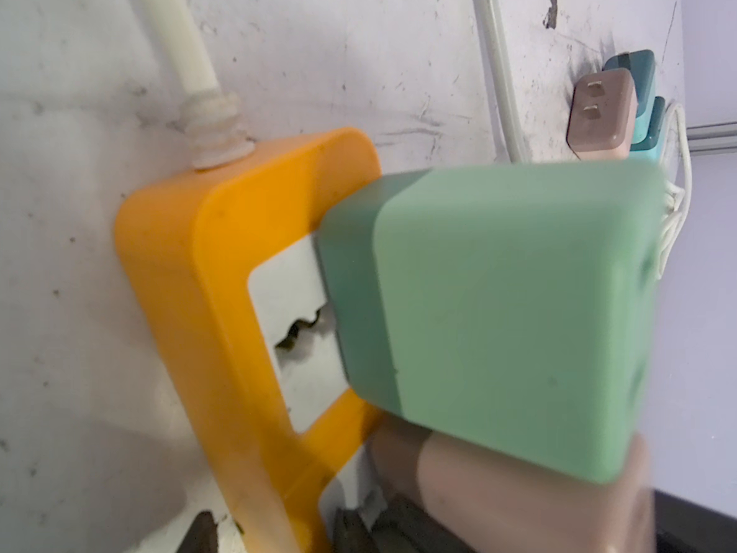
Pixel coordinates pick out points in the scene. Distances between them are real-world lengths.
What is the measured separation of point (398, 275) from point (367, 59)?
90mm

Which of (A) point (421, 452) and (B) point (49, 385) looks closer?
(B) point (49, 385)

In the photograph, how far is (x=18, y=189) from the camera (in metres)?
0.06

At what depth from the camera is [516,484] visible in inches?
3.08

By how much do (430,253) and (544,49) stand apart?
0.23 meters

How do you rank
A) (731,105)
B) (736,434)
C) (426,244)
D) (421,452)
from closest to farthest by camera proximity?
(426,244) → (421,452) → (736,434) → (731,105)

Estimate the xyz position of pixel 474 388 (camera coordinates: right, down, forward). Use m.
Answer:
(0.016, 0.017, 0.071)

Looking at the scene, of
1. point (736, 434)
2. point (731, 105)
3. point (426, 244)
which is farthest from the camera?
point (731, 105)

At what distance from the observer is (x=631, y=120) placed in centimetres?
30.8

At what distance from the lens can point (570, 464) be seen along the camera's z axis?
0.221ft

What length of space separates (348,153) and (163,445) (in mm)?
73

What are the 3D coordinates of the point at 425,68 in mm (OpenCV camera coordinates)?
(18, -69, 162)

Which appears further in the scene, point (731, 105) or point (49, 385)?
point (731, 105)

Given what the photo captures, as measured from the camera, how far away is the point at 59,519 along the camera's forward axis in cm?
7.1

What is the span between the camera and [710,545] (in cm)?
9.5

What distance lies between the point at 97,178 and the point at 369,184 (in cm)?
5.3

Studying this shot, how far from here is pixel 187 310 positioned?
0.07 metres

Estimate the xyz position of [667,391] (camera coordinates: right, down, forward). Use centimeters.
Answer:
(43.6, 16.6, 73.6)

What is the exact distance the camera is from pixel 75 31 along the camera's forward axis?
2.67 inches

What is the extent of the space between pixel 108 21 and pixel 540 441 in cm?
10.0

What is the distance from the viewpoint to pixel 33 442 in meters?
0.07

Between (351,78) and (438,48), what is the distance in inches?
2.08
